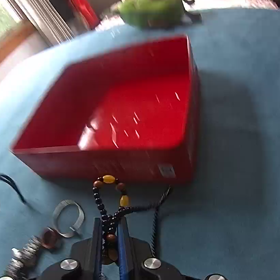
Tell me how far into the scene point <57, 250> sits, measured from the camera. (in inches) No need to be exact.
9 inches
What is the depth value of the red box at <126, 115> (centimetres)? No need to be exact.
33 centimetres
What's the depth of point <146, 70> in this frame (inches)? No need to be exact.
14 inches
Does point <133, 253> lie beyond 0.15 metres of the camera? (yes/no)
no
